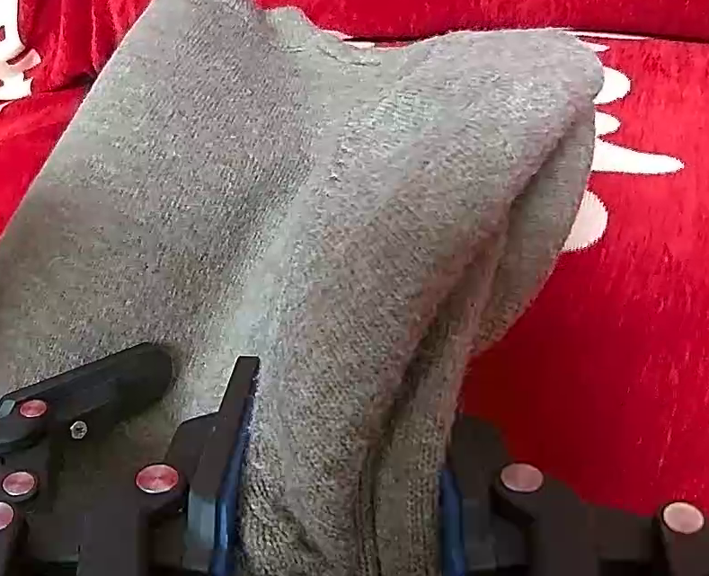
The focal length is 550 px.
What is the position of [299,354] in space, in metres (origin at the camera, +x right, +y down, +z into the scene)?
(-0.010, 0.013, 0.103)

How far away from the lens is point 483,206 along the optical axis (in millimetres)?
110

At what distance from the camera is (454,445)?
9.6cm

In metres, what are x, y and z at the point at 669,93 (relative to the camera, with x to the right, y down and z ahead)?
(0.214, -0.125, 0.311)

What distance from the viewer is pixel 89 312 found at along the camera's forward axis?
149 millimetres

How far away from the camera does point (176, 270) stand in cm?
15.8

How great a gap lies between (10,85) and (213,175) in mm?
661

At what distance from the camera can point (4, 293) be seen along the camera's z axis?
0.150 metres

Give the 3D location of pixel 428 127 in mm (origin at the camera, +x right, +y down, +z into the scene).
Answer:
(18, -39, 132)

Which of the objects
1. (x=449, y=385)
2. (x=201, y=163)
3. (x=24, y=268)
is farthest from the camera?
(x=201, y=163)

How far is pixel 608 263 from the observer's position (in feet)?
0.779

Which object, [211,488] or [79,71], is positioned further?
[79,71]

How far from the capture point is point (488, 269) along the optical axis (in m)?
0.108

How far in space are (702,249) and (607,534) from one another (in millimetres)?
207

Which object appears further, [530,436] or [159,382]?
[530,436]

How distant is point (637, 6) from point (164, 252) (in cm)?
37.2

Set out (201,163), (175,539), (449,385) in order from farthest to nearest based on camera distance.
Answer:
(201,163) > (449,385) > (175,539)

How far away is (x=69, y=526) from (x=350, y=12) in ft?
1.405

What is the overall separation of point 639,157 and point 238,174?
22.6 centimetres

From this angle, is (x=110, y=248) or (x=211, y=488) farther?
(x=110, y=248)

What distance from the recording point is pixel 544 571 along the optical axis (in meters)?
0.064

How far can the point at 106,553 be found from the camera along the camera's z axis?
2.56 inches

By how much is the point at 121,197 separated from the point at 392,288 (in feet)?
0.358
